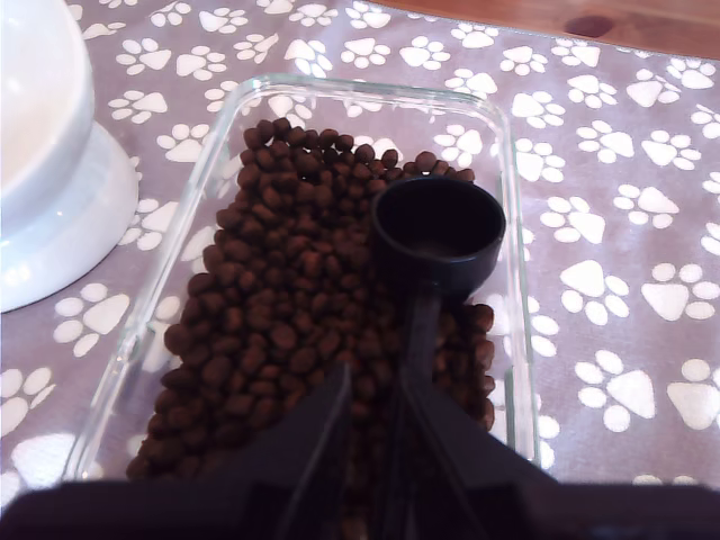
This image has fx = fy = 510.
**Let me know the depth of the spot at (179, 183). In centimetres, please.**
That's 26.1 cm.

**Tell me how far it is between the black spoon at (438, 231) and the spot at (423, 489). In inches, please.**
It's about 4.2 in.

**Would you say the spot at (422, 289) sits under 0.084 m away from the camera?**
no

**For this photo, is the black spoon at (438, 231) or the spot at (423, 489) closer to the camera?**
Closer: the spot at (423, 489)

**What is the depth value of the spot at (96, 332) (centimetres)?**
About 21.2 cm.

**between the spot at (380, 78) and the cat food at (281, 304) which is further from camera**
My answer is the spot at (380, 78).

